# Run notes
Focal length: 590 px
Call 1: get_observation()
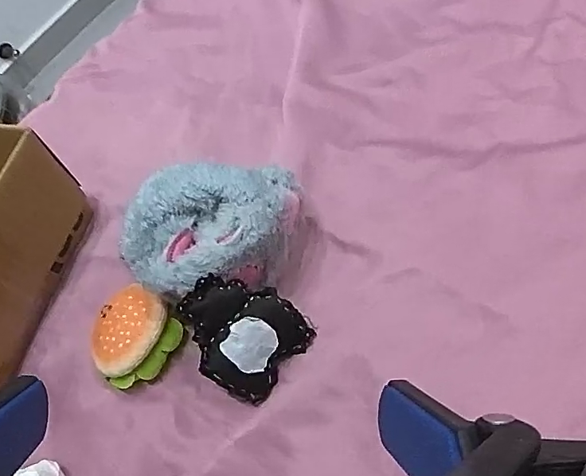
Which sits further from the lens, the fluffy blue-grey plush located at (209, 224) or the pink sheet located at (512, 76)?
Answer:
The pink sheet
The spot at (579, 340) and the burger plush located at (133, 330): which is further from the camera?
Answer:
The burger plush located at (133, 330)
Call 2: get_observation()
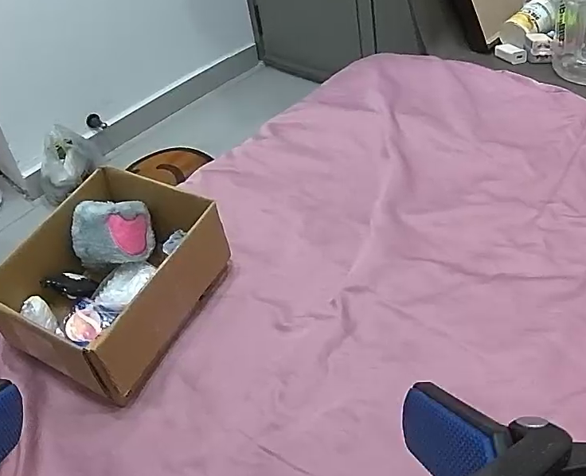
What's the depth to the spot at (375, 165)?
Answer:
Roughly 701 millimetres
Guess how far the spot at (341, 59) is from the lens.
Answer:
Roughly 1722 millimetres
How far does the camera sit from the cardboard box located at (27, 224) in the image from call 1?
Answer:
Roughly 338 millimetres
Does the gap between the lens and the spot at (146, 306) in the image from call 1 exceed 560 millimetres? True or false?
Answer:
False
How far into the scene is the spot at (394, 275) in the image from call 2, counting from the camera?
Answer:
Roughly 569 millimetres
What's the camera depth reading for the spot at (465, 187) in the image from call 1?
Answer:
Roughly 325 millimetres
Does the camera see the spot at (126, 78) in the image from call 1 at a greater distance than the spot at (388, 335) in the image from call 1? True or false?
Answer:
True
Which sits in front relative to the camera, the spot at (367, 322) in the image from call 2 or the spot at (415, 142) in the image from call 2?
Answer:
The spot at (367, 322) in the image from call 2
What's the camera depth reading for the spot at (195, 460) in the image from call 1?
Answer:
Roughly 289 millimetres
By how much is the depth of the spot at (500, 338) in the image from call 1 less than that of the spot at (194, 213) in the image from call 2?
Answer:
312 millimetres
